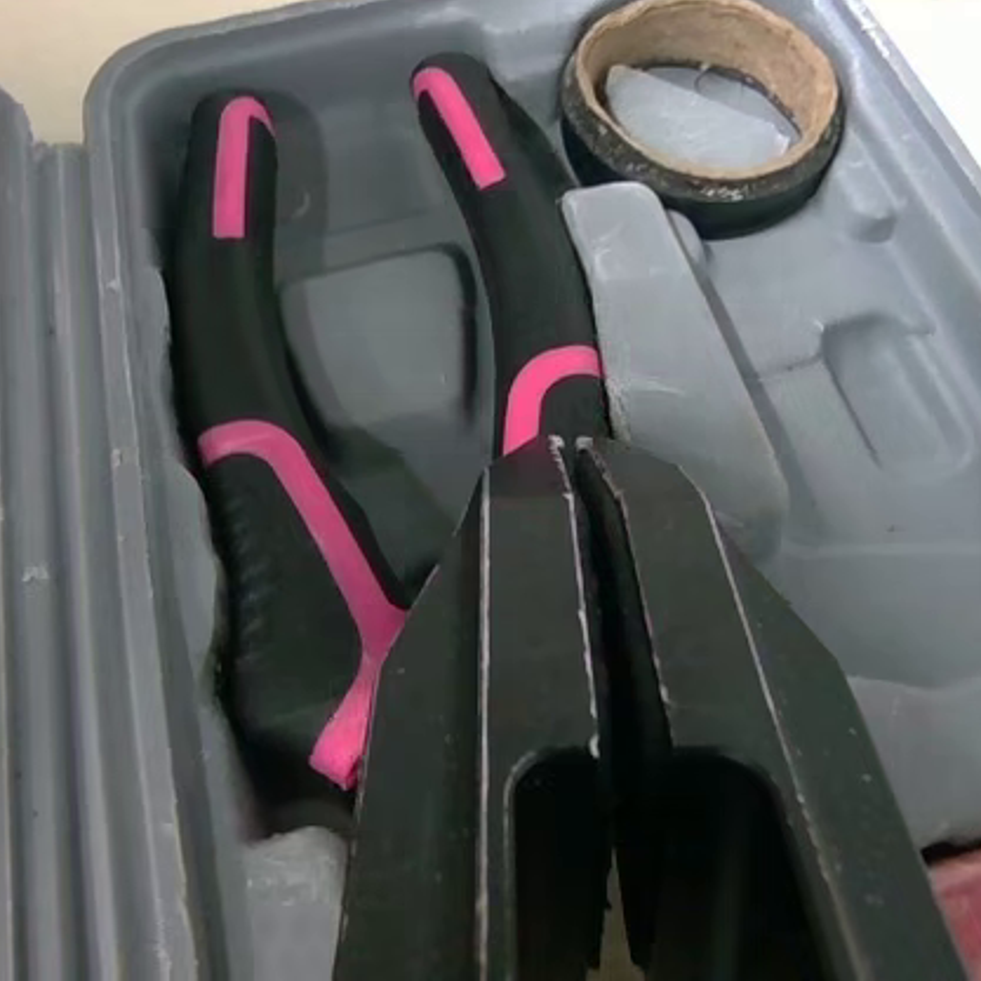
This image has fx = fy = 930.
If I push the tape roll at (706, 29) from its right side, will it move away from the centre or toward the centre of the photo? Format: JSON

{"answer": "toward the centre"}

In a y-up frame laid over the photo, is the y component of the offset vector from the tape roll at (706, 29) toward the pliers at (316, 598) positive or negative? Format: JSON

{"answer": "negative"}

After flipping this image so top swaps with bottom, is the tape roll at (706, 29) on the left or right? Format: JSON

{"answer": "right"}

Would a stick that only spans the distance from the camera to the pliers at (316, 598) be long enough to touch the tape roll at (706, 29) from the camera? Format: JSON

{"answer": "no"}

